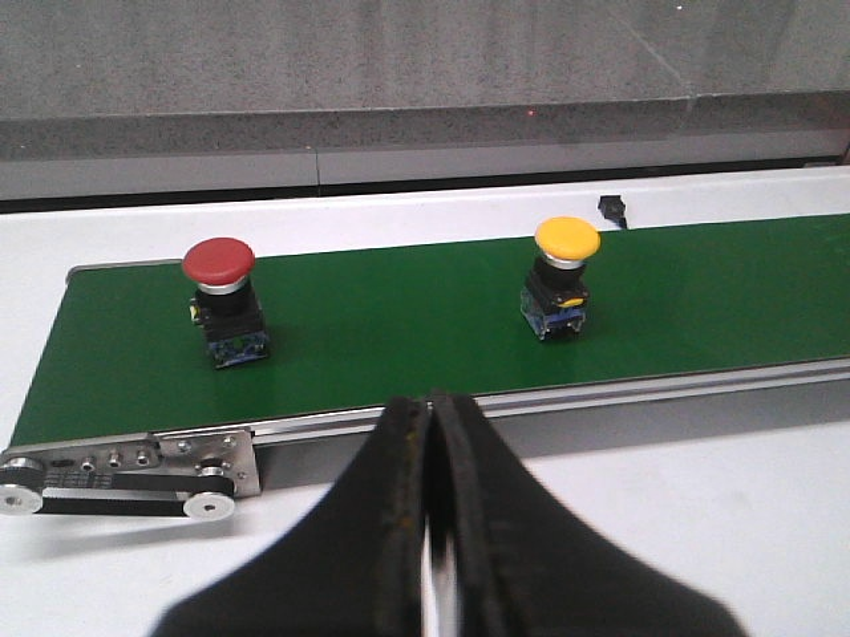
**Question:** What's the minimum gripper opening that fits around the yellow button seen at <565, 238> in cm?
**Answer:** approximately 3.7 centimeters

